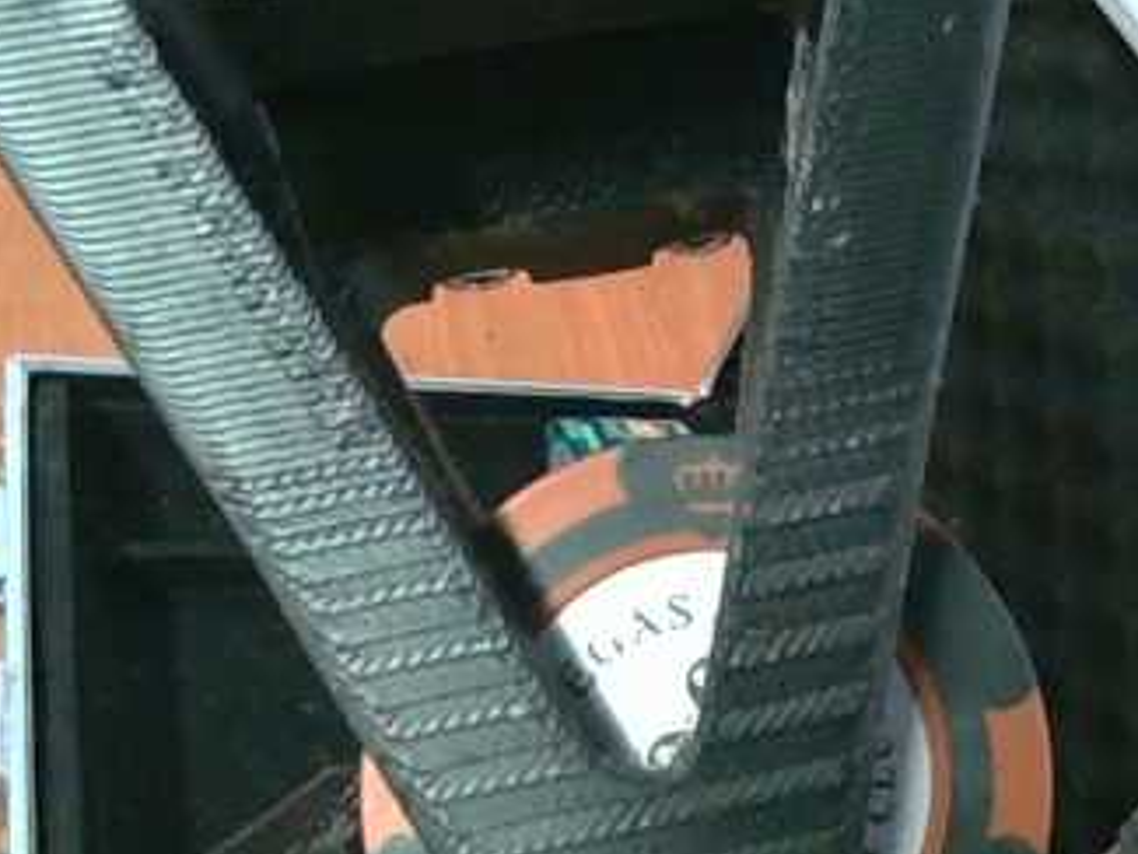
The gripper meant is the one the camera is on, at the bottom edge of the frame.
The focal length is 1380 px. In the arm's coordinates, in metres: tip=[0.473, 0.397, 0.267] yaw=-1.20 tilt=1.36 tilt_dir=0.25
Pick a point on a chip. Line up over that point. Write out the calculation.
Chip: pixel (621, 533)
Going straight down, the gripper lands at: (775, 838)
Offset right in the picture ≈ -0.021 m
Offset up in the picture ≈ 0.004 m
Picture right, in the arm's axes = (cos(yaw), sin(yaw)) = (cos(-1.20), sin(-1.20)) = (0.362, -0.932)
Picture up, in the arm's axes = (-sin(yaw), cos(yaw)) = (0.932, 0.362)
Move = offset right × picture right + offset up × picture up = -0.021 × (0.362, -0.932) + 0.004 × (0.932, 0.362) = (-0.004, 0.021) m
Goal = tip + move = (0.473, 0.397) + (-0.004, 0.021) = (0.469, 0.418) m
Distance to move = √((-0.004)² + 0.021²) = 0.021 m
Lined up before moving (within 0.02 m)? 0.021 ≥ 0.02, so no
